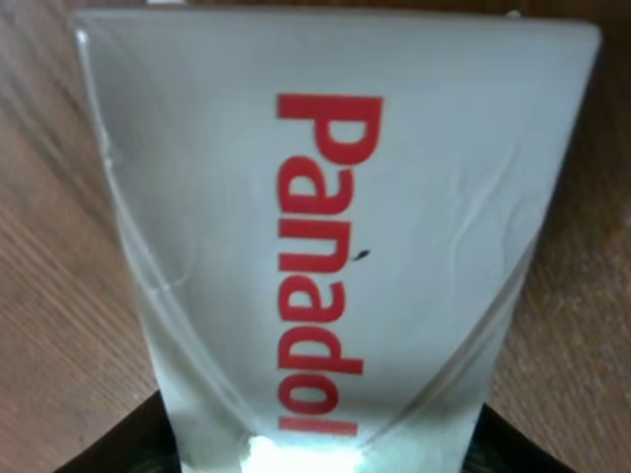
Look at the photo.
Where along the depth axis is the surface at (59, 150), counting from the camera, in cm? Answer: about 8.0 cm
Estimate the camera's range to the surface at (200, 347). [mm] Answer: about 62 mm
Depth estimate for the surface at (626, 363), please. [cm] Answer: about 9.5 cm
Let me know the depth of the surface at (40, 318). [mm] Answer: about 97 mm
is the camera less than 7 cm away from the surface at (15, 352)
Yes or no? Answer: no
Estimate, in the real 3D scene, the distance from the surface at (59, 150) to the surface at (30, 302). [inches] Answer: about 1.5 in
